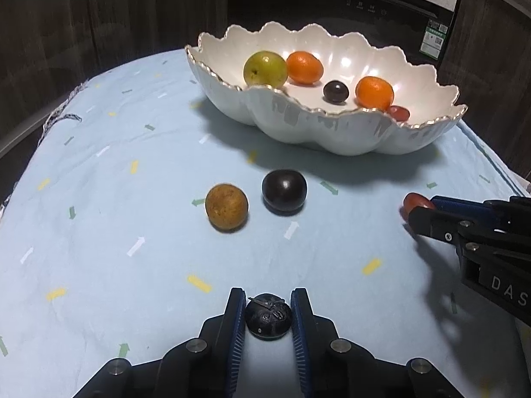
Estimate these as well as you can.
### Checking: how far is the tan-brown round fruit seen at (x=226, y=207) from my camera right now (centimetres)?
About 14.8 cm.

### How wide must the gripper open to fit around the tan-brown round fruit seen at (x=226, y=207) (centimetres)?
About 2.6 cm.

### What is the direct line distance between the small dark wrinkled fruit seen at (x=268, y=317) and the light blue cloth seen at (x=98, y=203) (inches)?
About 5.8 in.

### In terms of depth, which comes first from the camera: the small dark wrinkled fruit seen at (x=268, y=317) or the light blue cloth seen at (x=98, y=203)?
The small dark wrinkled fruit.

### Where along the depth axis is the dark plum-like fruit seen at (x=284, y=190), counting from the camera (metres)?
About 0.159 m.

